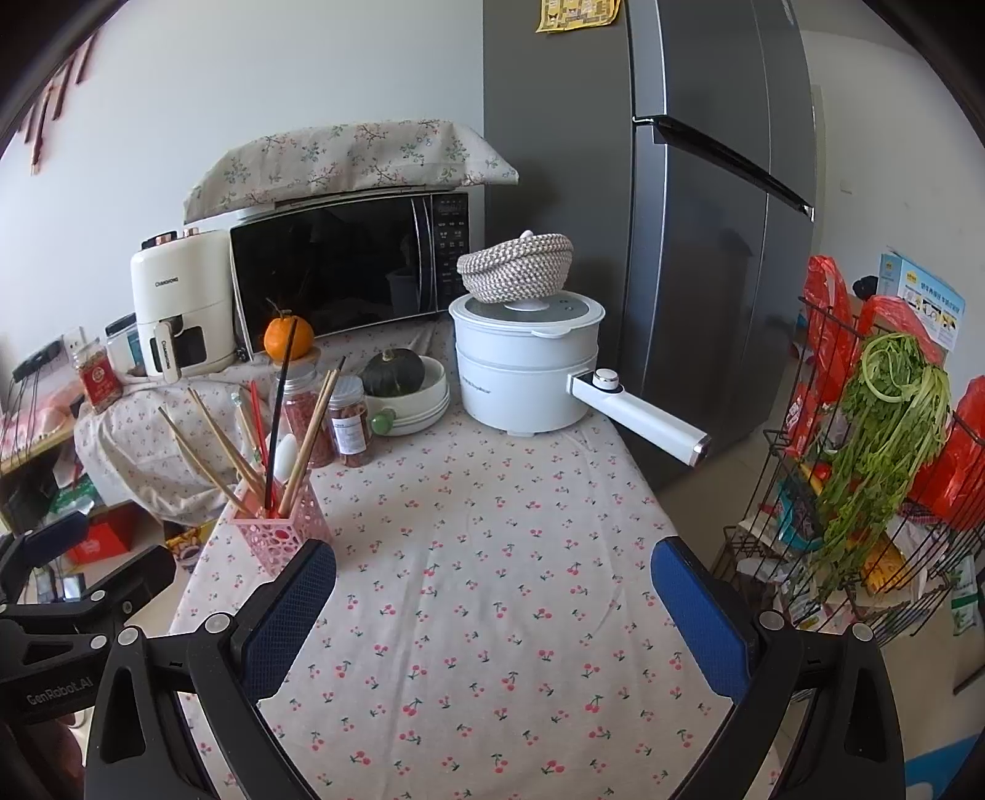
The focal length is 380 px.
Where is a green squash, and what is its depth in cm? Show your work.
Location: (394, 373)
Edge pixels: (361, 372), (425, 372)
Size in the image = 425 - 361 = 64 px
Real size ≈ 10.0 cm
Depth = focal length × real size / size in the image = 380 × 10.0 / 64 = 59.4 cm
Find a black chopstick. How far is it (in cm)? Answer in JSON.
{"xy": [278, 401], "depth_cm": 28.4}
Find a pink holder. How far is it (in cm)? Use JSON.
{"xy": [275, 540], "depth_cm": 31.5}
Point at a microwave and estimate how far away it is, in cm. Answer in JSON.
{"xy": [337, 262], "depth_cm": 57.7}
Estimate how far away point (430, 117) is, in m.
0.720
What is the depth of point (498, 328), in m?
0.472
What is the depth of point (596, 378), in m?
0.478
